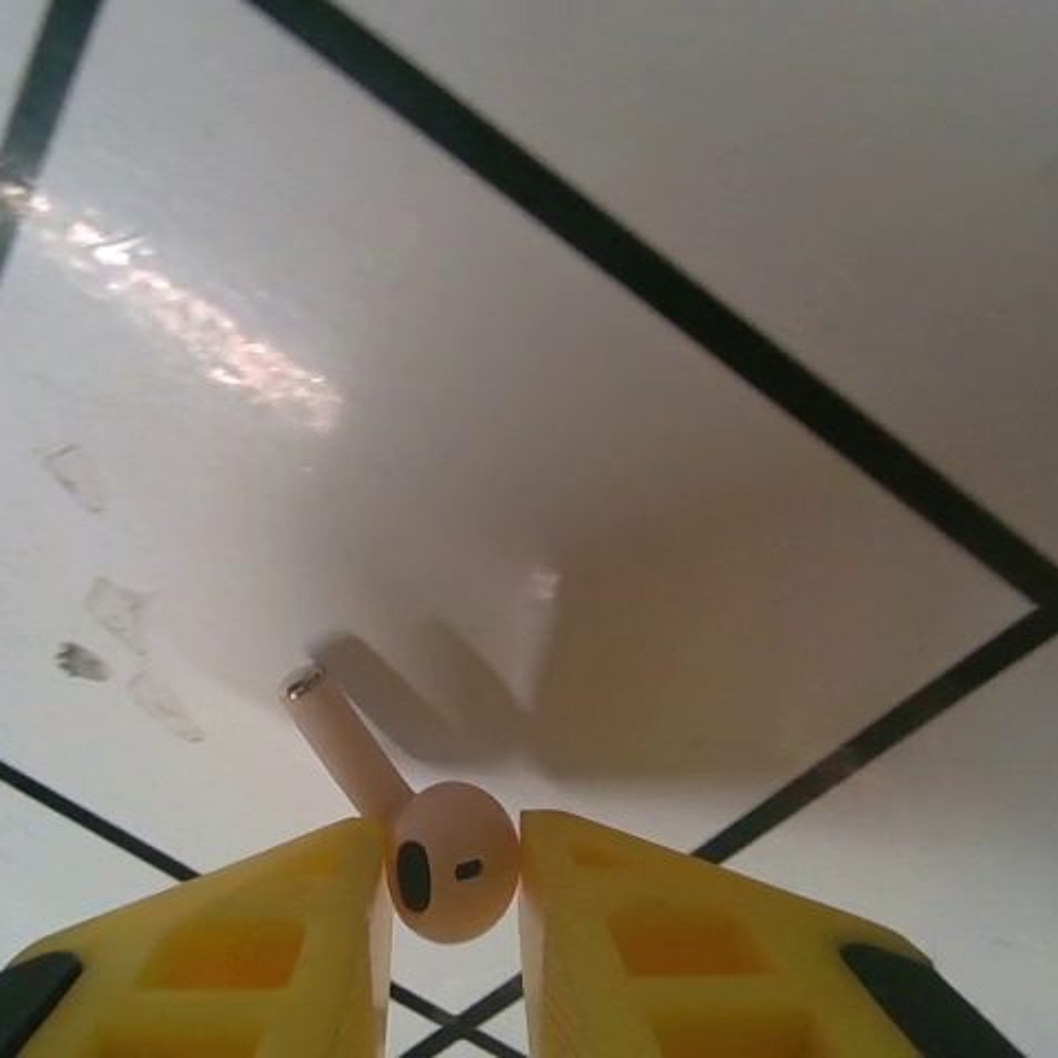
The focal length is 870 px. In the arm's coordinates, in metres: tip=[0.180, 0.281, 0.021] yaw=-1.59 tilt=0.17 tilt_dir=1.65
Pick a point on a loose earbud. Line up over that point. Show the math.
Loose earbud: pixel (452, 860)
Going straight down, the gripper lands at: (452, 859)
Error right in the image ≈ 0.000 m
Error up in the image ≈ 0.002 m
Image right, in the arm's axes = (cos(yaw), sin(yaw)) = (cos(-1.59), sin(-1.59)) = (-0.019, -1.000)
Image up, in the arm's axes = (-sin(yaw), cos(yaw)) = (1.000, -0.019)
Move = error right * image right + error up * image up = 0.000 * (-0.019, -1.000) + 0.002 * (1.000, -0.019) = (0.002, 0.000) m
Target = tip + move = (0.180, 0.281) + (0.002, 0.000) = (0.182, 0.281) m
Distance to move = sqrt(0.002^2 + 0.000^2) = 0.002 m
Lined up before the move (within 0.02 m)? 0.002 < 0.02, so yes
